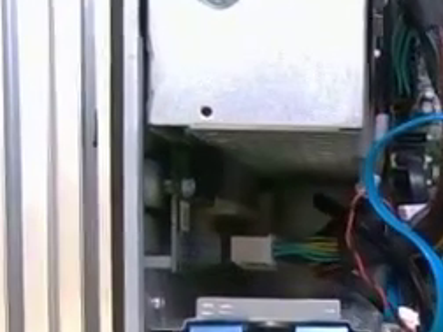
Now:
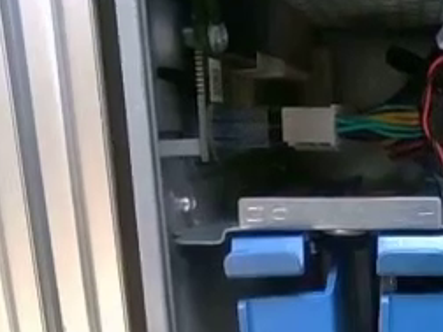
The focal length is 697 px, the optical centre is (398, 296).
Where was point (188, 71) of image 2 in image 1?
[166, 209]
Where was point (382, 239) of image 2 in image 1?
[298, 329]
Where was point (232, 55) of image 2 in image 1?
[198, 198]
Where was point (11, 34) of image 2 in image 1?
[11, 171]
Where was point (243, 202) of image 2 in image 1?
[199, 301]
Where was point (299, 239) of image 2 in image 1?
[239, 328]
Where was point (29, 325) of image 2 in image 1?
out of view
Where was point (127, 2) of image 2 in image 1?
[131, 166]
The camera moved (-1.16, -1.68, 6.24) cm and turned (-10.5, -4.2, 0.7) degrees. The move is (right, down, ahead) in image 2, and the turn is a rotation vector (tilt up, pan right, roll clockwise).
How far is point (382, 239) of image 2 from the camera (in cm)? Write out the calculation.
In image 1: (298, 329)
Lens distortion: small
Corrected for the turn = (298, 329) rotated by (10.5, 4.2, -0.7) degrees = (349, 202)
Parallax in y = 202 - 239 = -37 px
Pixels from centre = 202 - 296 = -94 px
Depth = (focal length × move down - pixels from centre × move ahead) / parallax = (697 × (-1.68) - (-94) × 6.24) / (-37) = (-1170.96 - (-586.56)) / (-37) = -584.4 / (-37) = 15.8 cm
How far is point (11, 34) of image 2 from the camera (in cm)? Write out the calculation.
In image 1: (11, 171)
Lens distortion: too large to triangulate
Estimated depth ≈ 29.5 cm
